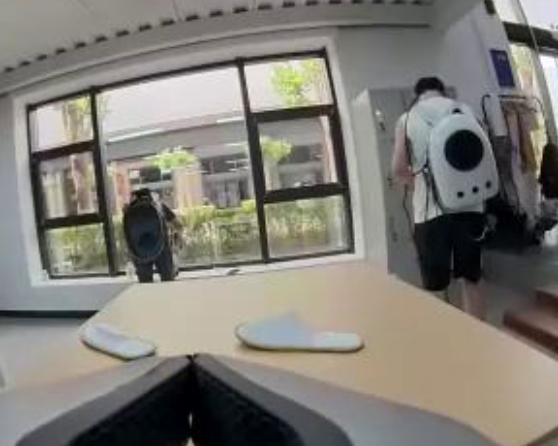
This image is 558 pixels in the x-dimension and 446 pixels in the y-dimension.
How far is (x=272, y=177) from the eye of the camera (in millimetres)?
2911

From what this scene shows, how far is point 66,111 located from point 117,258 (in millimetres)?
1760

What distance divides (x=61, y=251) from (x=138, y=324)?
278.1 cm

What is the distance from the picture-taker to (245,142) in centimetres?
284.6

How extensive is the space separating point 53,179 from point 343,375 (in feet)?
11.039

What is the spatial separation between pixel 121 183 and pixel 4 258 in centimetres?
158.2

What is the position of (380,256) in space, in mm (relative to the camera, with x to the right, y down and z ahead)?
(855, 282, 2488)

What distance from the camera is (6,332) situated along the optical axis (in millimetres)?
1927

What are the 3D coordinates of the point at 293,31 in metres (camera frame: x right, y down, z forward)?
(0.216, -1.801, 2.522)

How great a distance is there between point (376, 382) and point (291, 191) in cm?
255.1

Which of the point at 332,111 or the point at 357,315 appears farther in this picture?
the point at 332,111

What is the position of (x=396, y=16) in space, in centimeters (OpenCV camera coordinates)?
(127.1, -199.9, 256.7)

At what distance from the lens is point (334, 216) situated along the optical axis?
3045 millimetres

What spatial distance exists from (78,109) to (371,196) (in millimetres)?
3077

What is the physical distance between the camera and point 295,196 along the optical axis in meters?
2.948

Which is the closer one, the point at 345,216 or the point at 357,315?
the point at 357,315

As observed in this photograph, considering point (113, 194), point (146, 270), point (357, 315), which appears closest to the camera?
point (357, 315)

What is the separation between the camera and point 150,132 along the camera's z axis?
269.2cm

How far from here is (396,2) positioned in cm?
254.0

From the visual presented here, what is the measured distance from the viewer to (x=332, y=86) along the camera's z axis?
285.9 cm

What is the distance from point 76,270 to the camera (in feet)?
8.809

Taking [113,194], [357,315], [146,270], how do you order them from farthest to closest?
1. [113,194]
2. [146,270]
3. [357,315]
